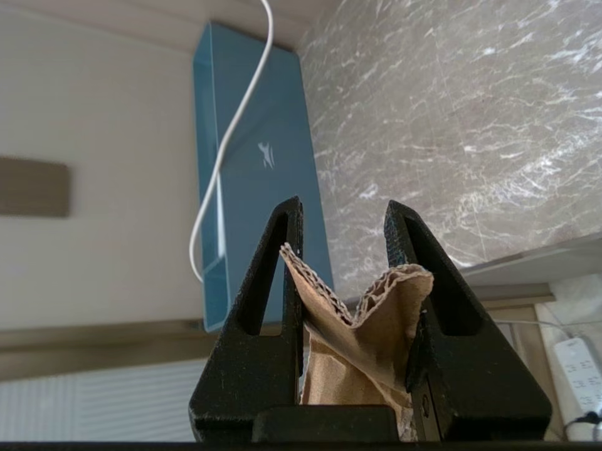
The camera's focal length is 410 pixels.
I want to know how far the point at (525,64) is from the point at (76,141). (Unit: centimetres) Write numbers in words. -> sixty-nine centimetres
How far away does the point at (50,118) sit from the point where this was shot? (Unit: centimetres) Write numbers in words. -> seventy centimetres
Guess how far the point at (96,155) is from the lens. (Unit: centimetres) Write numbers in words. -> seventy-two centimetres
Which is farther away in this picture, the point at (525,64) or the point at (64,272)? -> the point at (64,272)
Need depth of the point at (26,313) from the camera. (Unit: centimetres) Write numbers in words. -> fifty-nine centimetres
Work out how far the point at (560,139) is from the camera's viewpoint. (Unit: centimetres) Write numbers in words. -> thirty-eight centimetres
